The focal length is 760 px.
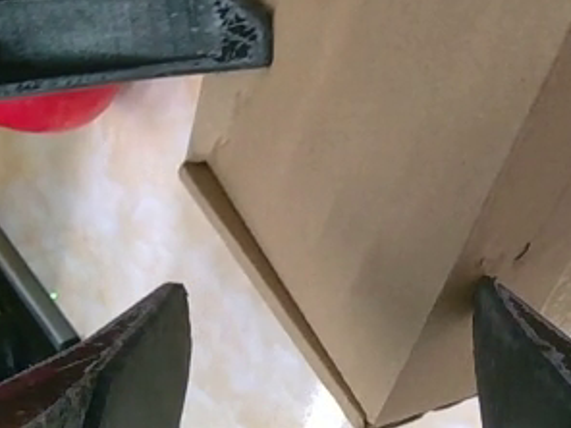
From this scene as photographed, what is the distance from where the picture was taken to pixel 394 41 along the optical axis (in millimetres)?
146

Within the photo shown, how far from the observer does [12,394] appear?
0.312 ft

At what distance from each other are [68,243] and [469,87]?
0.338 m

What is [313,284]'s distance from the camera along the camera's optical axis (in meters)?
0.182

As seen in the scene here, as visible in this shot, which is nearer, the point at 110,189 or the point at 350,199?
the point at 350,199

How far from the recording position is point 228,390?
34.5cm

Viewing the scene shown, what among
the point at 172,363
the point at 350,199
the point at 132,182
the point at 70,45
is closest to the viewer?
the point at 172,363

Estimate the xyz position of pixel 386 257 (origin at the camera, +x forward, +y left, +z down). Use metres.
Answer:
(0.157, -0.021, 0.009)

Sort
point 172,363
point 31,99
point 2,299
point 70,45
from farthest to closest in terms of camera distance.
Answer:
point 2,299 > point 31,99 > point 70,45 > point 172,363

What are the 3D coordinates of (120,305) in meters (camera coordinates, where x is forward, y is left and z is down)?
(0.403, 0.085, 0.047)

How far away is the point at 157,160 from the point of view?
0.342 meters

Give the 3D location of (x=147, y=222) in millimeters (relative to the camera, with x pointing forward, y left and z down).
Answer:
(363, 64, 4)

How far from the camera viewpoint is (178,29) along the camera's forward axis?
18.3cm

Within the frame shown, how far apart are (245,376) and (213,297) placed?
37 millimetres

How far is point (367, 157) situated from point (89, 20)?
0.077 m

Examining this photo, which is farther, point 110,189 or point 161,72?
point 110,189

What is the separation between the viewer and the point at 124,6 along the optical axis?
18.2 cm

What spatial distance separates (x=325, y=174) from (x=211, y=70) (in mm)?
40

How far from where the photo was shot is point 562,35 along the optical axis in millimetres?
113

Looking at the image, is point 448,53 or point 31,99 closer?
point 448,53

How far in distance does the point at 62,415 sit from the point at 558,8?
3.55 inches

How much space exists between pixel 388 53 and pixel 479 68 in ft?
0.080

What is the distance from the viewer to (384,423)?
171mm
